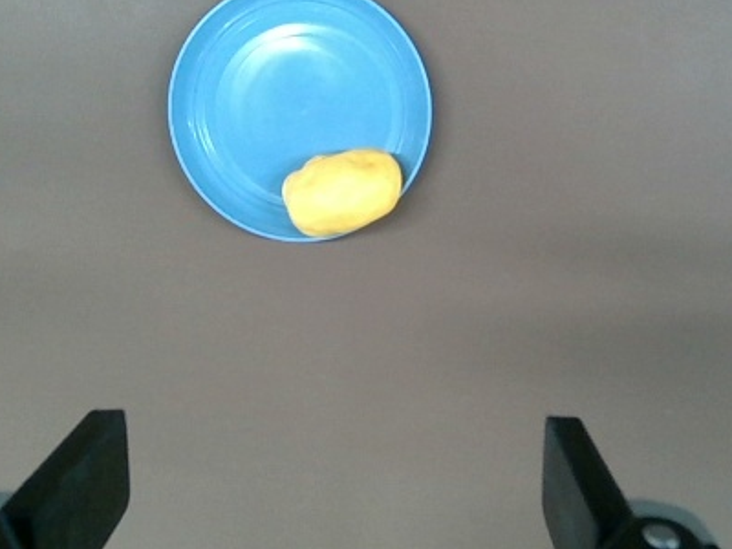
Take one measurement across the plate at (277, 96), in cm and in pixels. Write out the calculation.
Real span ≈ 20.2 cm
Edges: (187, 177), (407, 36)
Span in the image = √((407 - 187)² + (177 - 36)²) = 261 px
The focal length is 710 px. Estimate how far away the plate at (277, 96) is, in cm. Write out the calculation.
Distance = focal length × real span / span in the image = 710 × 20.2 / 261 = 55.0 cm
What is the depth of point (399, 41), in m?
0.54
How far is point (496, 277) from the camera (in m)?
0.58
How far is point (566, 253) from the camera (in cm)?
57.6
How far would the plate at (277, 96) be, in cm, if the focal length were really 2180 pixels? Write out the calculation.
Distance = focal length × real span / span in the image = 2180 × 20.2 / 261 = 168.7 cm
